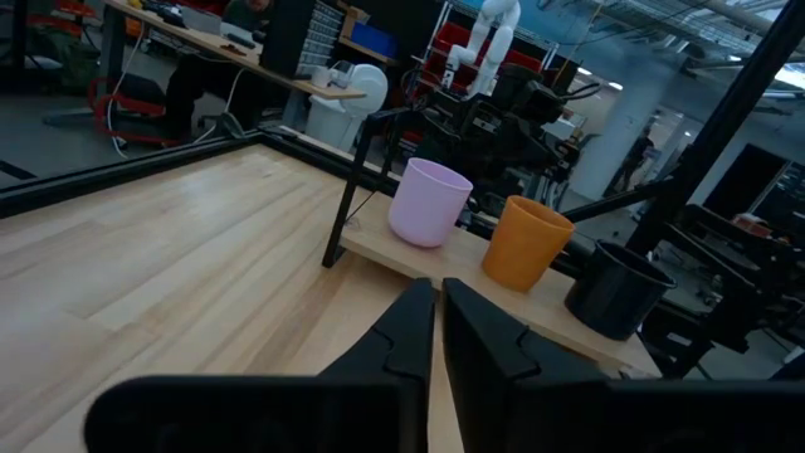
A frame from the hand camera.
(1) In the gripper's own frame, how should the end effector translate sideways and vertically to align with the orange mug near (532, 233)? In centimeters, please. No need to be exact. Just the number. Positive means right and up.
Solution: 14, -11
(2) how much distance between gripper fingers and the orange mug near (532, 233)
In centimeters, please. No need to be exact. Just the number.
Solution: 40
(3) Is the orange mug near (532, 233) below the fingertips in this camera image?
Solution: no
